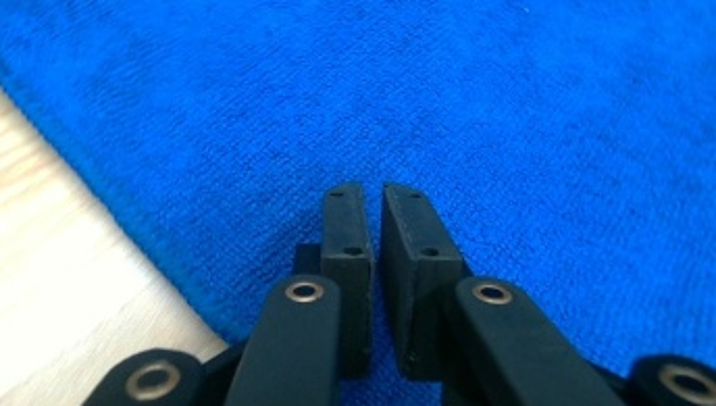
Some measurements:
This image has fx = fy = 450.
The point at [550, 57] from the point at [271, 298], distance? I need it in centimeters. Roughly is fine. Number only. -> 13
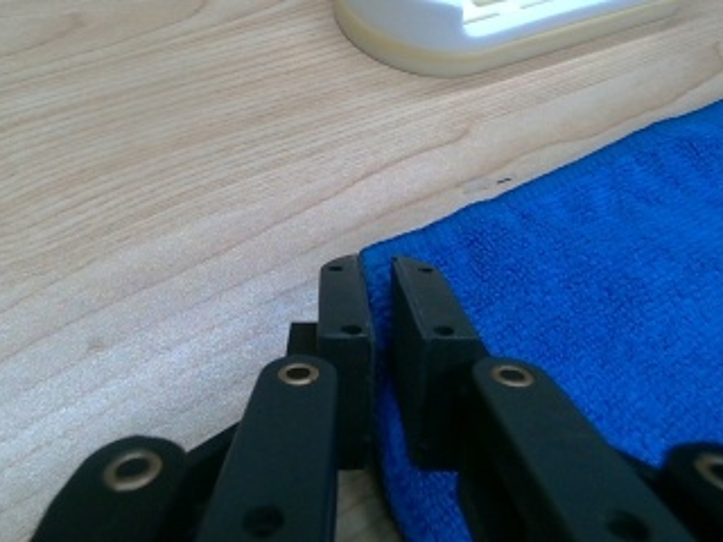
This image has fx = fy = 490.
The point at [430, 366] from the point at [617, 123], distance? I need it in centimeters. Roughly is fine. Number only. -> 14
